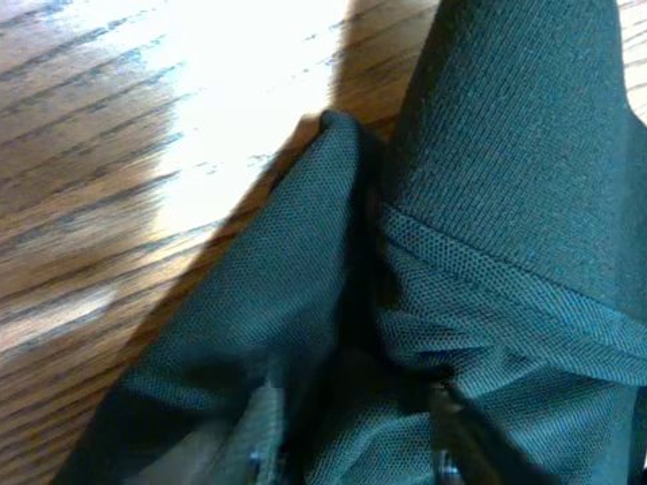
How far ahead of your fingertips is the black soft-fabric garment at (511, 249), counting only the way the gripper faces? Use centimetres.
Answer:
1.1 cm
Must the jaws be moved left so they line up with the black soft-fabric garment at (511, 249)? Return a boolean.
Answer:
false
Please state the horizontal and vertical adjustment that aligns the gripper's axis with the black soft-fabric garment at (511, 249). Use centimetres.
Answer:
right: 3.4 cm and up: 3.1 cm
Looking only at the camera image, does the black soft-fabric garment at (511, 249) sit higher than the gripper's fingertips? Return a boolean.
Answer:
true
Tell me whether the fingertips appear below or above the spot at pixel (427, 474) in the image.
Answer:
above
